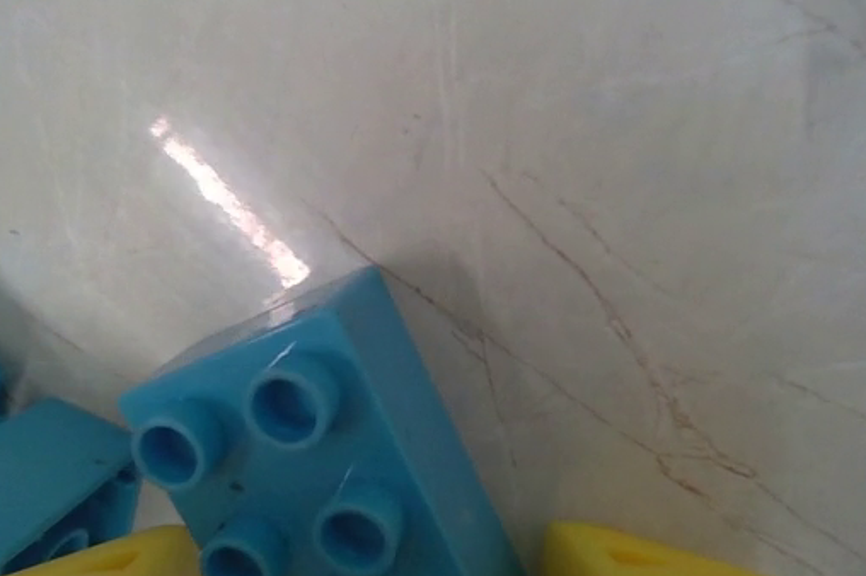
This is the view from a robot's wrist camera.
Which side of the light blue lego located at <300, 440>, left or right from the camera's view, can a gripper come in from sideways with no risk of bumping the blue brick located at <43, 484>? right
If the photo is rotated 180 degrees, on which side of the blue brick located at <43, 484> does the light blue lego located at <300, 440> appear, right or left? left
